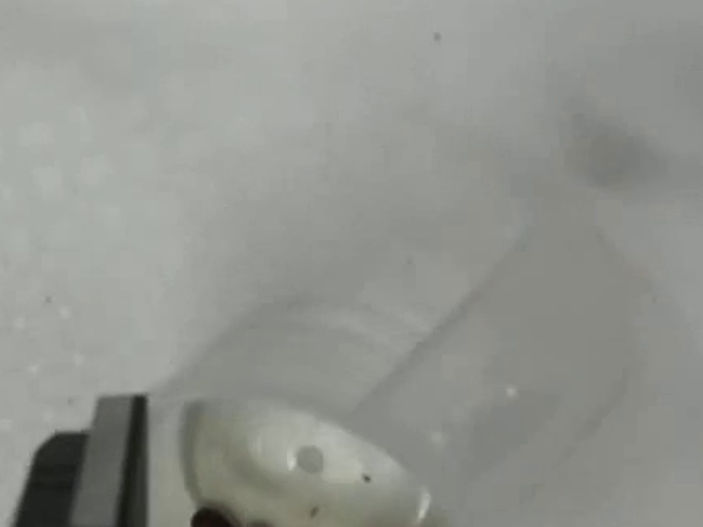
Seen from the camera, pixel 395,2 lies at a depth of 25.5 centimetres.
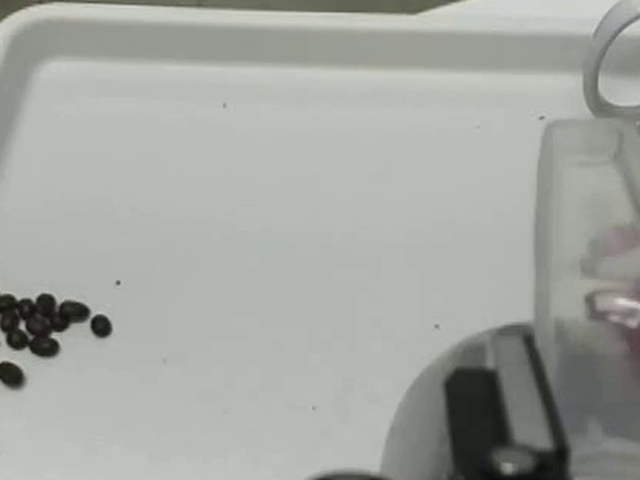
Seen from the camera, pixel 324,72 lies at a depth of 57.0 centimetres.
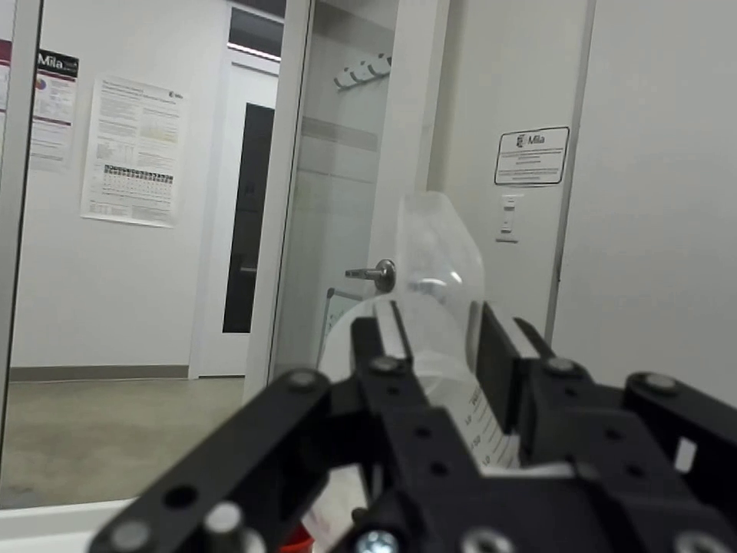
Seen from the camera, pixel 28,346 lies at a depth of 314.4 centimetres.
